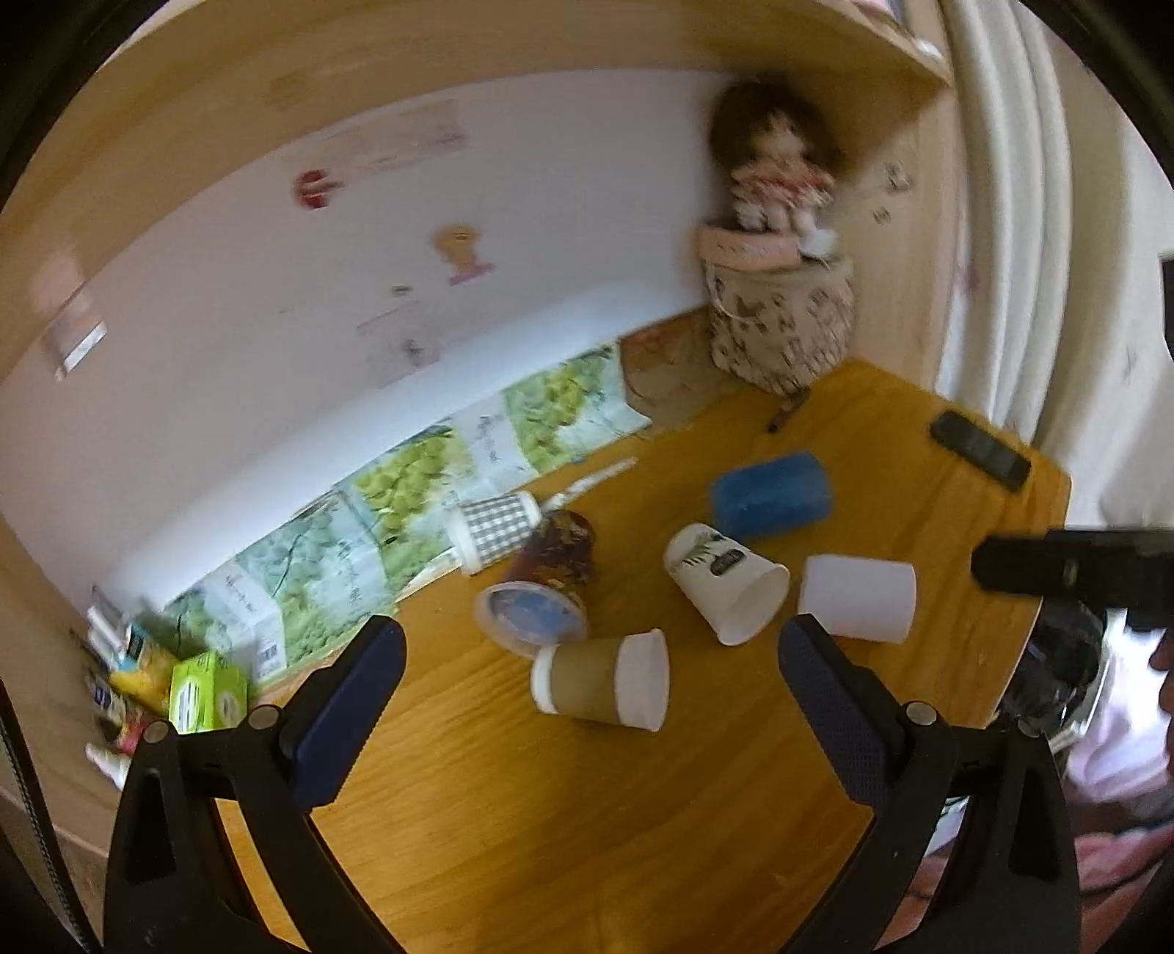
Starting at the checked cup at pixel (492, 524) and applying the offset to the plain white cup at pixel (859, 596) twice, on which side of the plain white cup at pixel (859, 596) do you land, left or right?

right

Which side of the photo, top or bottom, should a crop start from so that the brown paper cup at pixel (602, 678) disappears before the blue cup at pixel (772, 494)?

bottom

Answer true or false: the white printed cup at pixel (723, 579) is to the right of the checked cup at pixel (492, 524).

true

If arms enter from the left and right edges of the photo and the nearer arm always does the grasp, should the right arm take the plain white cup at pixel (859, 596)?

yes

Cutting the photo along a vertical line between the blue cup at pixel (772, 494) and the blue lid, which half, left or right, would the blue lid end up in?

left

